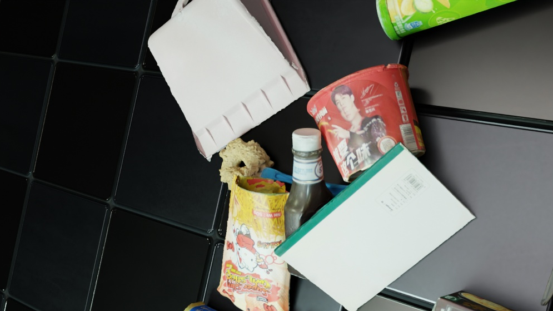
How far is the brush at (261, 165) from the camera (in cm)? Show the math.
Edge pixels: (220, 178), (346, 185)
Actual size parallel to the image plane ≈ 18.5 cm
Size in the image = √((346 − 220)² + (185 − 178)²) = 126 px
Focal length ≈ 510 px
Distance from the camera = focal length × actual size ÷ size in the image = 510 × 18.5 ÷ 126 = 74.9 cm
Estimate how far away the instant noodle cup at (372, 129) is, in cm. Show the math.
Edge pixels: (306, 109), (408, 72)
Actual size parallel to the image plane ≈ 13.7 cm
Size in the image = √((408 − 306)² + (109 − 72)²) = 109 px
Distance from the camera = focal length × actual size ÷ size in the image = 510 × 13.7 ÷ 109 = 64.1 cm
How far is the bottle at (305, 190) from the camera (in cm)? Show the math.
Edge pixels: (299, 128), (288, 239)
Actual size parallel to the image plane ≈ 14.5 cm
Size in the image = √((299 − 288)² + (239 − 128)²) = 112 px
Distance from the camera = focal length × actual size ÷ size in the image = 510 × 14.5 ÷ 112 = 66.0 cm
